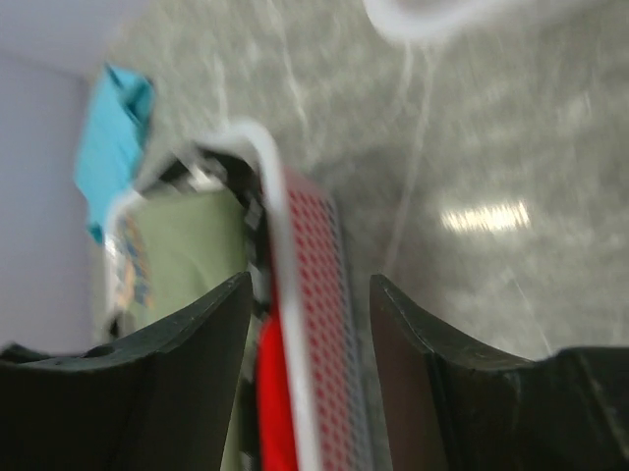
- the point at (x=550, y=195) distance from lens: 0.221 metres
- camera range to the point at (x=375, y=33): 0.305 metres
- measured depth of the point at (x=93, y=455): 0.054 metres
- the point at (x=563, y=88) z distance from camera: 0.218 metres
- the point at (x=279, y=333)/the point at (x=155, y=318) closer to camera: the point at (x=279, y=333)
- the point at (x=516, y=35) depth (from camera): 0.235 metres
